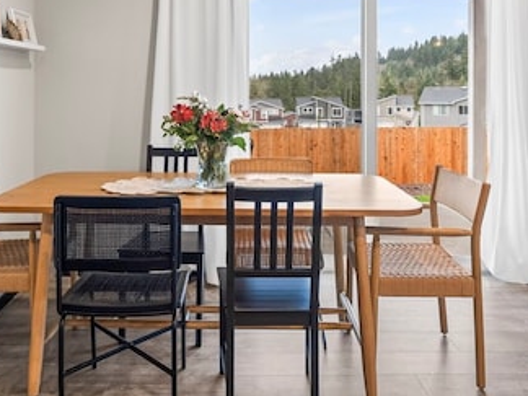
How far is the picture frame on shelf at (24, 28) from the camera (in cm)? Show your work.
Edges: (9, 8), (36, 44)
Actual span ≈ 26.8 cm
Span in the image = √((36 - 9)² + (44 - 8)²) = 45 px
Focal length ≈ 640 px
Distance = focal length · actual span / span in the image = 640 · 26.8 / 45 = 381.2 cm
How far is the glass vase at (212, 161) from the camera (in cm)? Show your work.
Edges: (212, 141), (212, 188)
Actual span ≈ 21.4 cm
Span in the image = 188 - 141 = 47 px
Distance = focal length · actual span / span in the image = 640 · 21.4 / 47 = 291.4 cm
